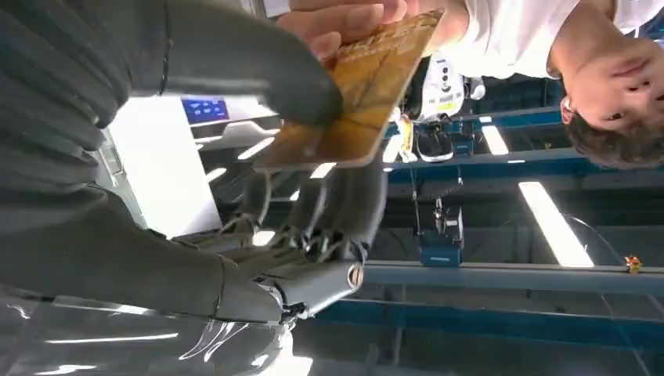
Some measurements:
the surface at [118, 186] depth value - 2.9 m
